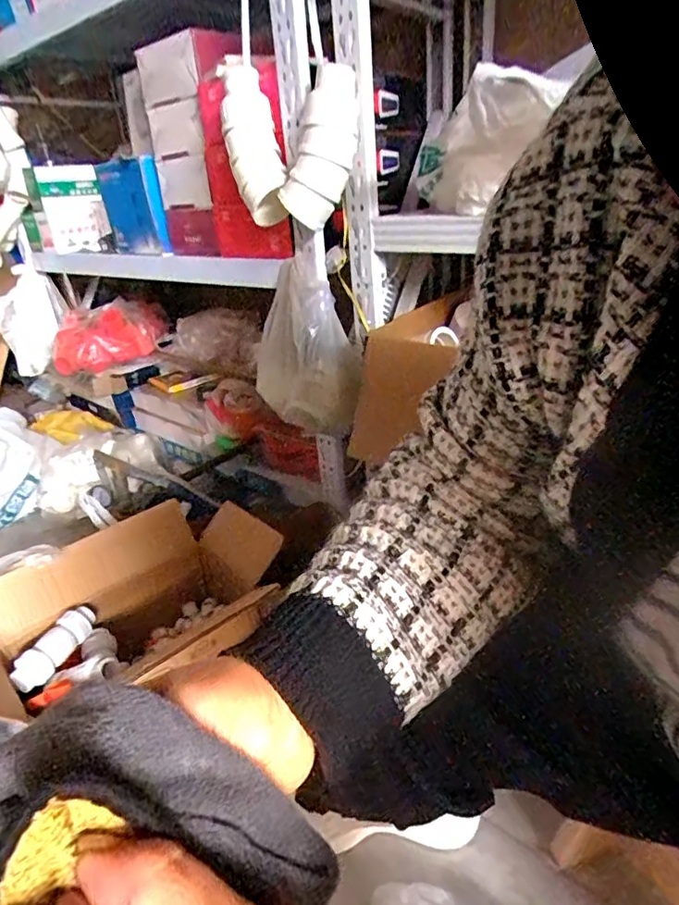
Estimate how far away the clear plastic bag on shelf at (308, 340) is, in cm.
95.5
